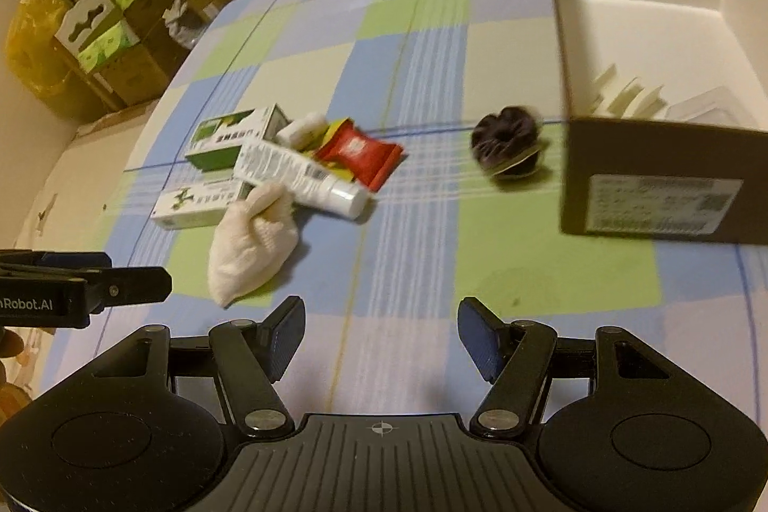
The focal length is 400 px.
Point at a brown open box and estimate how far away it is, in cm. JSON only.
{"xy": [674, 182], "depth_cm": 18.4}
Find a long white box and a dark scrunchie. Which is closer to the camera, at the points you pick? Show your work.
Long white box: at (199, 203), depth: about 37.4 cm
Dark scrunchie: at (507, 147), depth: about 28.1 cm
Depths: 28.1 < 37.4
Closer to the camera: dark scrunchie
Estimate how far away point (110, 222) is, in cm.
46.0
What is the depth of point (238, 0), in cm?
72.8
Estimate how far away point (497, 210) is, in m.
0.297
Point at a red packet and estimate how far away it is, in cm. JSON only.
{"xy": [361, 153], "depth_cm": 34.7}
